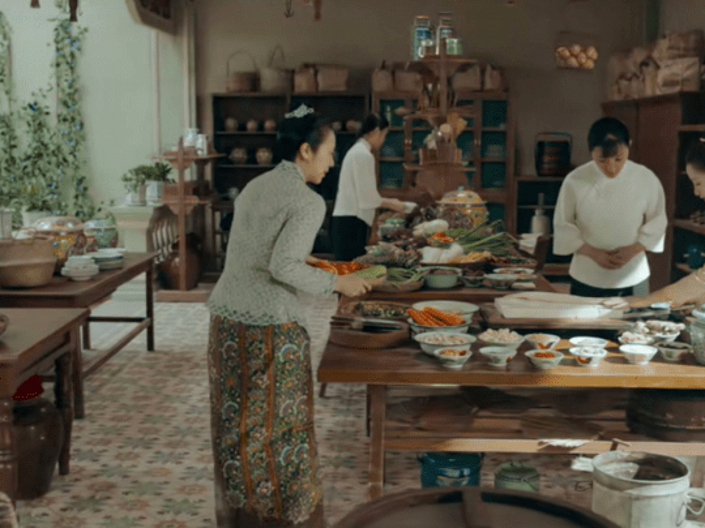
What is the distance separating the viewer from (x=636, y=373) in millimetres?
3589

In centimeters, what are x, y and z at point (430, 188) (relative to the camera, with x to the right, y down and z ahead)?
(56, -55, 700)

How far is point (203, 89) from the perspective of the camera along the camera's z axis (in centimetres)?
1191

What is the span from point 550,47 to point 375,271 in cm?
838

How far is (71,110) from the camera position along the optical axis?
1102 cm

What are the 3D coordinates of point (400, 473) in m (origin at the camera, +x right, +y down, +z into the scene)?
(0.25, 1.11, 5.04)

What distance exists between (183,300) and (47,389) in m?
3.61

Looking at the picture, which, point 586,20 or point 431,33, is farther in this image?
point 586,20

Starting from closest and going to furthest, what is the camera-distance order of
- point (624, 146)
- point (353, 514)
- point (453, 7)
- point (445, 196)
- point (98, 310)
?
point (353, 514) → point (624, 146) → point (445, 196) → point (98, 310) → point (453, 7)

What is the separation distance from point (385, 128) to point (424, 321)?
3.94 metres

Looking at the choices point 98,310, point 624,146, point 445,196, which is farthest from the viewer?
point 98,310

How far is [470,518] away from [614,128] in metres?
4.58

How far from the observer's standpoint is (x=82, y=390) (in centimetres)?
617

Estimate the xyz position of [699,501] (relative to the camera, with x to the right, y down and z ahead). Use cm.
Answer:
(164, 113, 453)

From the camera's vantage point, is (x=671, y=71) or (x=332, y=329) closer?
(x=332, y=329)

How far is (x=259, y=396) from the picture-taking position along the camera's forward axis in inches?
151

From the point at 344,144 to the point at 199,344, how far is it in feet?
13.7

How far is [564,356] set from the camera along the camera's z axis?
12.4 ft

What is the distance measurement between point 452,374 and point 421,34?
445 cm

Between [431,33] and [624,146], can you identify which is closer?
[624,146]

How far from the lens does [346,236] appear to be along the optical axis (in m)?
8.39

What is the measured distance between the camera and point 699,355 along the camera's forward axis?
3.69 m

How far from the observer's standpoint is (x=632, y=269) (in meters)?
5.58
